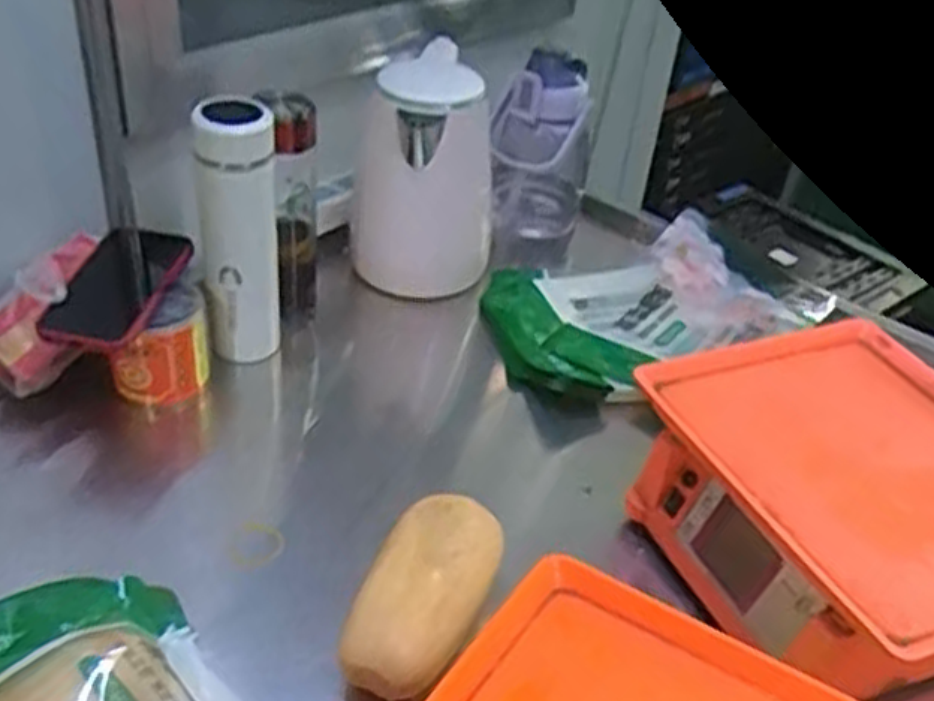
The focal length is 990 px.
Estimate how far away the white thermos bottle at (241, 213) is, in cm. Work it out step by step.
Endpoints: (230, 95), (246, 365)
True span ≈ 24.0 cm
Span in pixels = √((246 - 230)² + (365 - 95)²) = 270 px
Distance from the camera = focal length · true span / span in pixels = 990 · 24.0 / 270 = 88.0 cm
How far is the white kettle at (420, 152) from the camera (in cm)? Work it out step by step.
Endpoints: (438, 36), (421, 301)
True span ≈ 27.6 cm
Span in pixels = √((438 - 421)² + (301 - 36)²) = 266 px
Distance from the camera = focal length · true span / span in pixels = 990 · 27.6 / 266 = 102.7 cm
